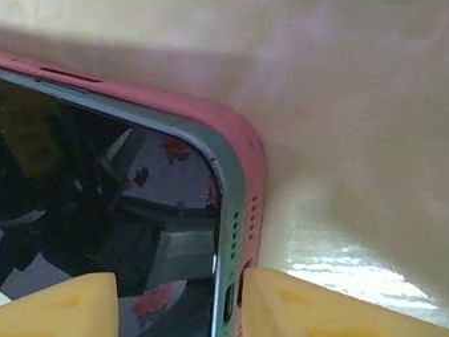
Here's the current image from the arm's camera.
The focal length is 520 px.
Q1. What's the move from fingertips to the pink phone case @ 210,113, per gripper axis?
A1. right: 0.7 centimetres; up: 2.2 centimetres; forward: 2.9 centimetres

